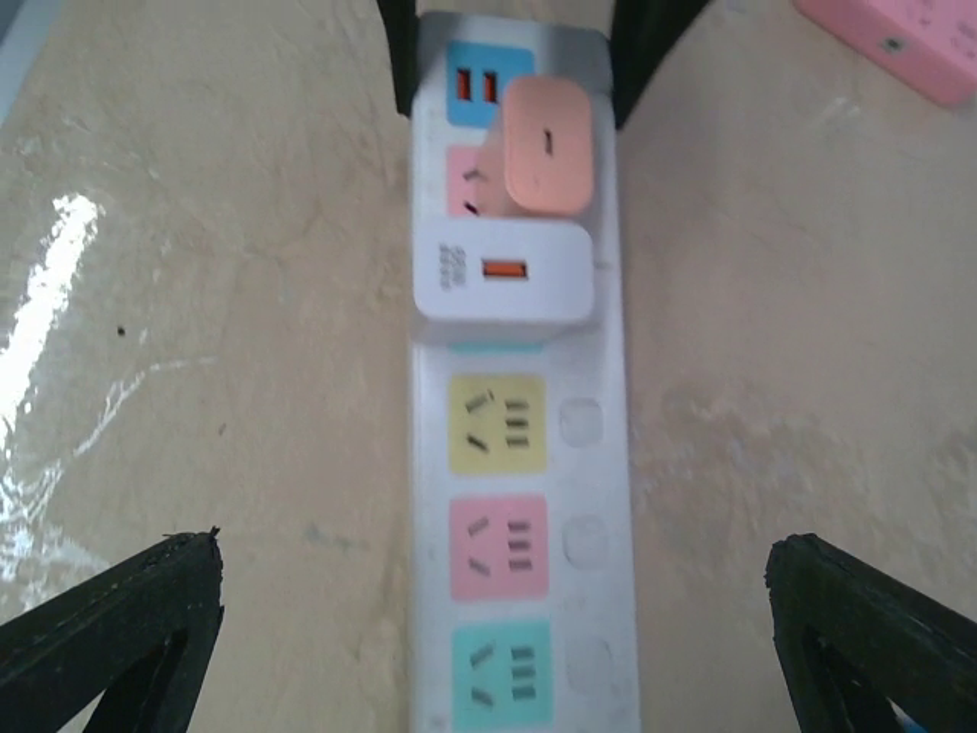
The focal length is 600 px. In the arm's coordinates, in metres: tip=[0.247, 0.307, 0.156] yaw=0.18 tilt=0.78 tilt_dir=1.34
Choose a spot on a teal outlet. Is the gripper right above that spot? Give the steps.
Teal outlet: pixel (499, 660)
Where the gripper would land: (355, 538)
Offset right in the image ≈ 0.043 m
Offset up in the image ≈ -0.038 m
Image right, in the arm's axes = (cos(yaw), sin(yaw)) = (cos(0.18), sin(0.18)) = (0.984, 0.179)
Image up, in the arm's axes = (-sin(yaw), cos(yaw)) = (-0.179, 0.984)
Move = offset right · image right + offset up · image up = 0.043 · (0.984, 0.179) + (-0.038) · (-0.179, 0.984) = (0.049, -0.030) m
New position = tip + move = (0.247, 0.307) + (0.049, -0.030) = (0.296, 0.277) m
Length of the move = √(0.049² + (-0.030)²) = 0.057 m
Lined up (within 0.02 m)? 0.057 ≥ 0.02, so no
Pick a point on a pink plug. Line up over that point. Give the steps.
Pink plug: pixel (538, 151)
Where the gripper would land: (355, 538)
Offset right in the image ≈ 0.032 m
Offset up in the image ≈ 0.113 m
Image right, in the arm's axes = (cos(yaw), sin(yaw)) = (cos(0.18), sin(0.18)) = (0.984, 0.179)
Image up, in the arm's axes = (-sin(yaw), cos(yaw)) = (-0.179, 0.984)
Move = offset right · image right + offset up · image up = 0.032 · (0.984, 0.179) + 0.113 · (-0.179, 0.984) = (0.011, 0.117) m
New position = tip + move = (0.247, 0.307) + (0.011, 0.117) = (0.258, 0.424) m
Length of the move = √(0.011² + 0.117²) = 0.118 m
Lined up before moving (within 0.02 m)? 0.118 ≥ 0.02, so no
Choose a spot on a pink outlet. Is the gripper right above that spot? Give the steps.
Pink outlet: pixel (499, 550)
Where the gripper would land: (355, 538)
Offset right in the image ≈ 0.041 m
Offset up in the image ≈ -0.002 m
Image right, in the arm's axes = (cos(yaw), sin(yaw)) = (cos(0.18), sin(0.18)) = (0.984, 0.179)
Image up, in the arm's axes = (-sin(yaw), cos(yaw)) = (-0.179, 0.984)
Move = offset right · image right + offset up · image up = 0.041 · (0.984, 0.179) + (-0.002) · (-0.179, 0.984) = (0.041, 0.005) m
New position = tip + move = (0.247, 0.307) + (0.041, 0.005) = (0.288, 0.312) m
Length of the move = √(0.041² + 0.005²) = 0.041 m
Lined up (within 0.02 m)? 0.041 ≥ 0.02, so no
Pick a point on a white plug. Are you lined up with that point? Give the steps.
White plug: pixel (496, 281)
Where the gripper would land: (355, 538)
Offset right in the image ≈ 0.019 m
Offset up in the image ≈ 0.070 m
Image right, in the arm's axes = (cos(yaw), sin(yaw)) = (cos(0.18), sin(0.18)) = (0.984, 0.179)
Image up, in the arm's axes = (-sin(yaw), cos(yaw)) = (-0.179, 0.984)
Move = offset right · image right + offset up · image up = 0.019 · (0.984, 0.179) + 0.070 · (-0.179, 0.984) = (0.006, 0.072) m
New position = tip + move = (0.247, 0.307) + (0.006, 0.072) = (0.253, 0.379) m
Length of the move = √(0.006² + 0.072²) = 0.072 m
Lined up (within 0.02 m)? 0.072 ≥ 0.02, so no
